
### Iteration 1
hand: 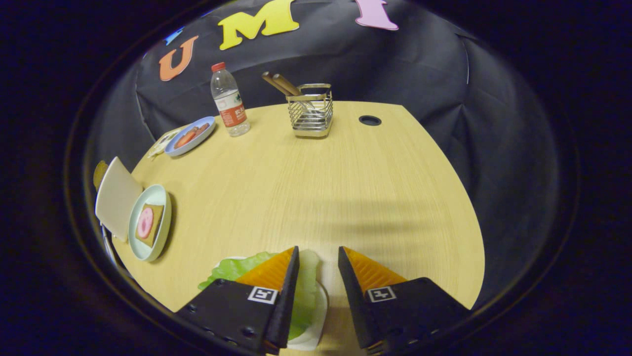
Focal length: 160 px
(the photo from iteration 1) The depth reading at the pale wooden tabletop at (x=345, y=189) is 22.1 cm.

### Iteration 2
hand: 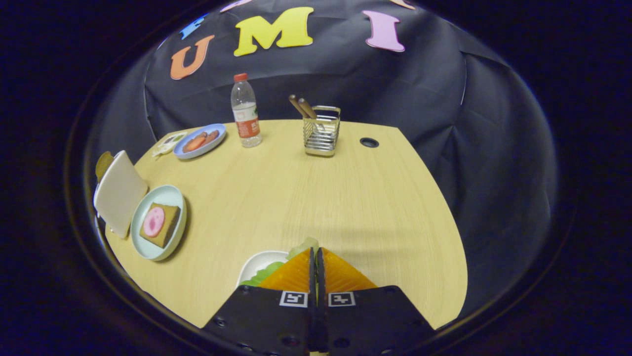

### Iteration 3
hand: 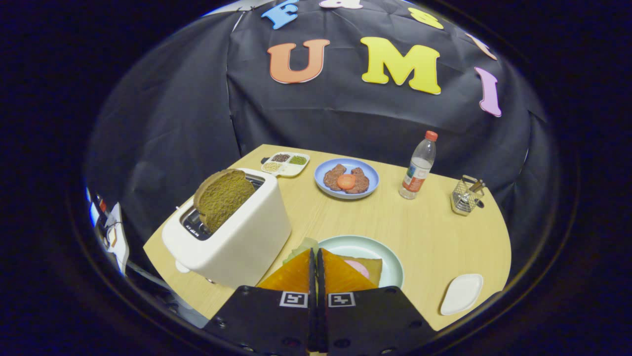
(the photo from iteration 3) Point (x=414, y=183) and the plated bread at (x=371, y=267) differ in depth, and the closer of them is the plated bread at (x=371, y=267).

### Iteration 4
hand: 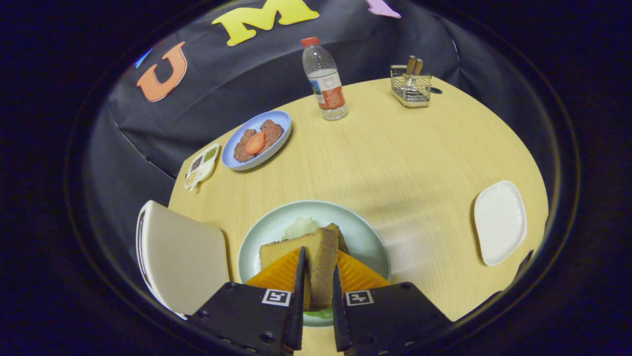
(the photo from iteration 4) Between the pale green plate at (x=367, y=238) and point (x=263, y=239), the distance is 15.1 cm.
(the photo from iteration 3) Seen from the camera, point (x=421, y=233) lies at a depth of 32.4 cm.
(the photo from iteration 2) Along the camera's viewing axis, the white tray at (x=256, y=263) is 17.4 cm out.
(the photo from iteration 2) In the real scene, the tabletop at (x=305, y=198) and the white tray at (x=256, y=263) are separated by 15.1 cm, point to point.
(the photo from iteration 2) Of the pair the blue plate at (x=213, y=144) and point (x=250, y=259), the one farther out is the blue plate at (x=213, y=144).
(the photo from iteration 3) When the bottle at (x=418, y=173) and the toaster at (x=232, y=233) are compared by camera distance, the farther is the bottle.
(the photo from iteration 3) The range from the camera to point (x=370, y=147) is 71.3 cm.
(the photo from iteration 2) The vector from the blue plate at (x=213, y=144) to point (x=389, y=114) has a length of 70.2 cm.
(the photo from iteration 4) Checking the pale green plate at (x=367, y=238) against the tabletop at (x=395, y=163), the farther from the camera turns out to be the tabletop.
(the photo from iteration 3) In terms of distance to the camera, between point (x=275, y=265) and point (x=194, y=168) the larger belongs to point (x=194, y=168).
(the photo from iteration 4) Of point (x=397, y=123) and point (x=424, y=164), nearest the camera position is point (x=424, y=164).
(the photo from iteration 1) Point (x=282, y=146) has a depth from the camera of 30.6 cm.
